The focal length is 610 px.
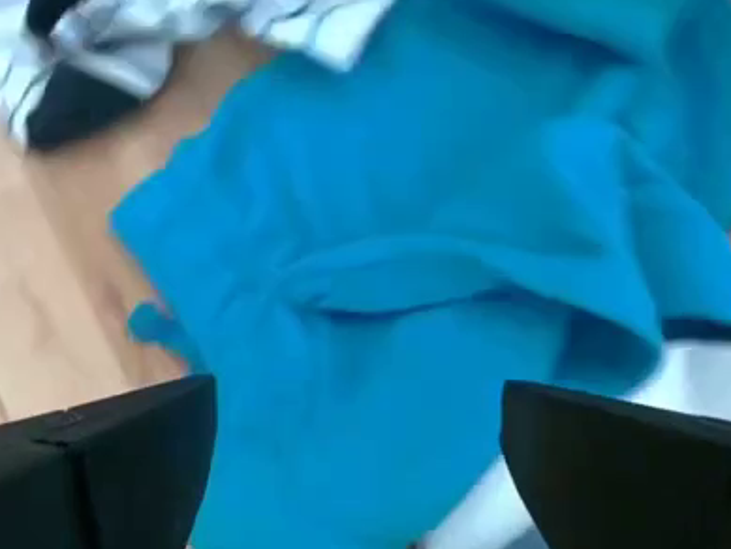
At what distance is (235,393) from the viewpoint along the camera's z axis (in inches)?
8.12

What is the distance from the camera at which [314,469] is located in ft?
0.634

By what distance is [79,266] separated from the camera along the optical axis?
226 millimetres

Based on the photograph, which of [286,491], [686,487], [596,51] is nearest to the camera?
[686,487]

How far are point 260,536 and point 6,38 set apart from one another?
22.4 centimetres

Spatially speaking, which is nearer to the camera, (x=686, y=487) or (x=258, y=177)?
(x=686, y=487)

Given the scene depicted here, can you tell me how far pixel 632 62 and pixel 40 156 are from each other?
23.4cm

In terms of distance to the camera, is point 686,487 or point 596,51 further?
point 596,51

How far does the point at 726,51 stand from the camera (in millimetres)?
256

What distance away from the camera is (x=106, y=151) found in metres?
0.240

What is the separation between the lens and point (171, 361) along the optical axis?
0.716ft

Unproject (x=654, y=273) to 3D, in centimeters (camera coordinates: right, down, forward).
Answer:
(9.0, 0.0, 20.1)

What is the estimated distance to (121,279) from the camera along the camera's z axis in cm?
22.5

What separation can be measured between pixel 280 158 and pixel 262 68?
0.147ft

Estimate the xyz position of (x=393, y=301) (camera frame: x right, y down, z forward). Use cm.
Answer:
(0.9, 0.9, 20.4)

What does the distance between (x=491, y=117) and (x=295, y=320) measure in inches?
4.33

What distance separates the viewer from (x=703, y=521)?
0.068 m

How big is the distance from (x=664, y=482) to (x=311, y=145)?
0.618 ft

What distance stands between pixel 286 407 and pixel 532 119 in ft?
0.470

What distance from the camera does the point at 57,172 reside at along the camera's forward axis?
0.773 feet

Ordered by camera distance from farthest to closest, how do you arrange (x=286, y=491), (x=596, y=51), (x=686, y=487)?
(x=596, y=51)
(x=286, y=491)
(x=686, y=487)

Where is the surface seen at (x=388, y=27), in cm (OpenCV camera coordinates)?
(0.8, -10.0, 25.3)
